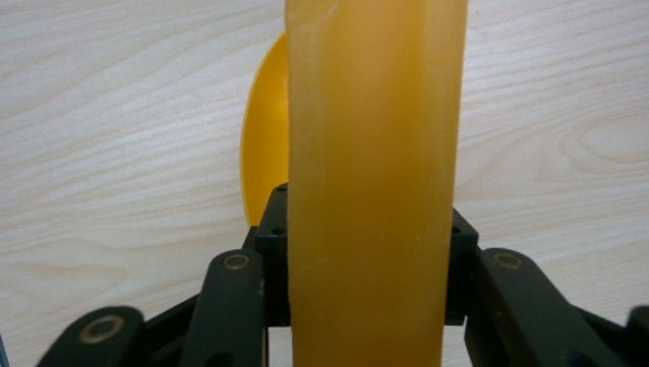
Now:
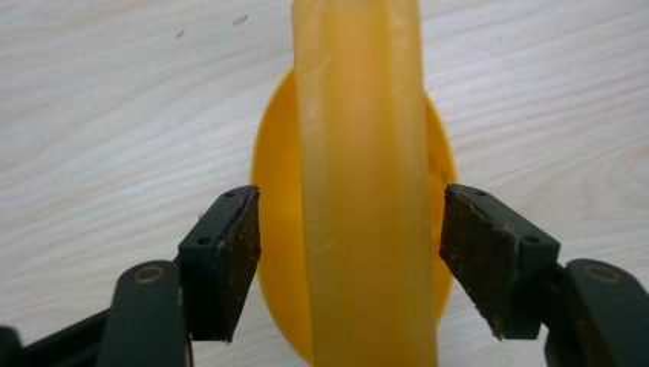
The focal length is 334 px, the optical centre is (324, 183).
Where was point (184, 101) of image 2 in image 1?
[187, 56]
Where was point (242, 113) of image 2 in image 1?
[240, 70]
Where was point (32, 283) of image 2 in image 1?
[49, 215]
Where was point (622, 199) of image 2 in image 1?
[570, 164]
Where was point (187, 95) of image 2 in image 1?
[190, 51]
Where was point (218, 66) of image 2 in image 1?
[218, 25]
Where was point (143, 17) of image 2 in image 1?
out of view
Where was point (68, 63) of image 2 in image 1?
[77, 14]
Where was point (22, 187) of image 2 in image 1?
[37, 129]
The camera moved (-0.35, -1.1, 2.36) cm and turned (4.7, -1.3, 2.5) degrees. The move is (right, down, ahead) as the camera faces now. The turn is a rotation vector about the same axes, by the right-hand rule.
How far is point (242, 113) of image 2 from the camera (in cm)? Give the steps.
In image 1: (240, 70)
Lens distortion: small
With the camera's turn undone = (240, 70) rotated by (-4.7, 1.3, -2.5) degrees = (246, 104)
Shift in y = 104 - 113 = -9 px, too small to triangulate
Depth ~ 18.1 cm
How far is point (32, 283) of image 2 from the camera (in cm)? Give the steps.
In image 1: (49, 215)
Lens distortion: small
With the camera's turn undone = (49, 215) rotated by (-4.7, 1.3, -2.5) degrees = (60, 254)
Shift in y = 254 - 283 = -29 px
Pixels from centre = 254 - 183 = 71 px
Depth = (focal length * move down - pixels from centre * move ahead) / shift = (334 * (-1.1) - 71 * 2.36) / (-29) = (-367.4 - 167.56) / (-29) = -534.96 / (-29) = 18.4 cm
